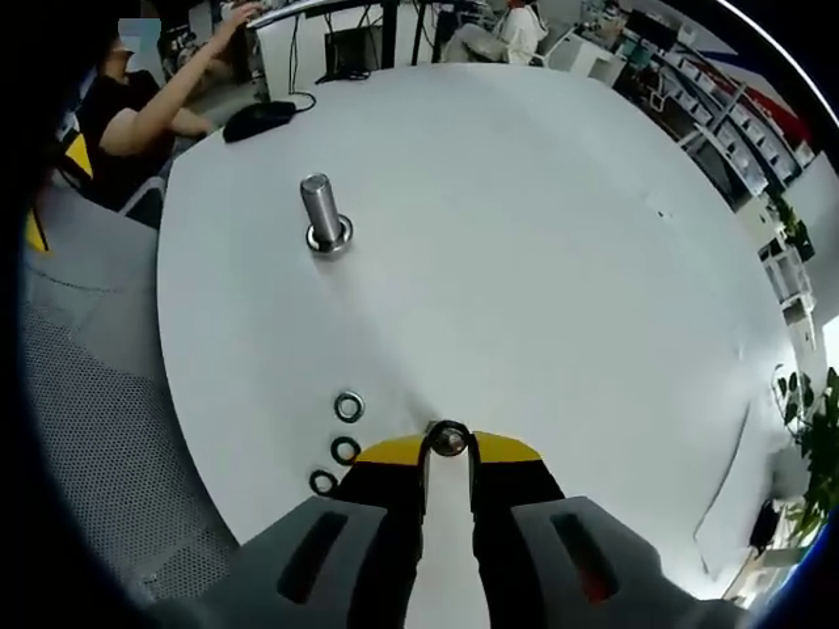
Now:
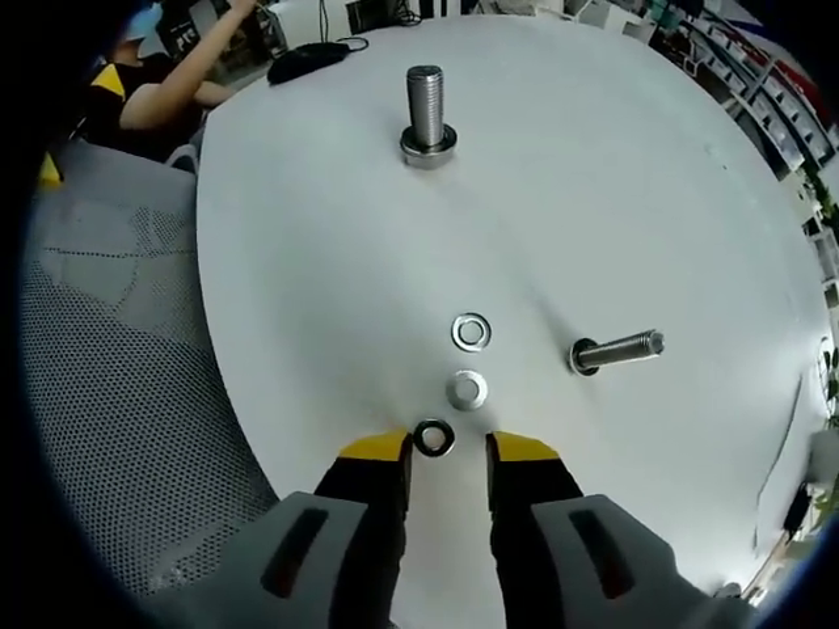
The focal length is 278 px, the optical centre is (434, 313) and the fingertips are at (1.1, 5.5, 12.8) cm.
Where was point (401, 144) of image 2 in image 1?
[307, 238]
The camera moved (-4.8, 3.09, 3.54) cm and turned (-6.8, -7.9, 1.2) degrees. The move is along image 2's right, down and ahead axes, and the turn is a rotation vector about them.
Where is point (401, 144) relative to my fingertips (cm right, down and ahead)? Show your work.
In image 1: (307, 238)
Lens distortion: too large to triangulate
Depth: about 15.0 cm
Right of the camera: about -2.1 cm
Down from the camera: about -10.6 cm
From the fingertips = (right, down, depth) - fingertips = (-2.1, -10.6, 15.0) - (1.1, 5.5, 12.8) = (-3.2, -16.1, 2.2) cm
If I closed now, would that point be between the fingertips? no
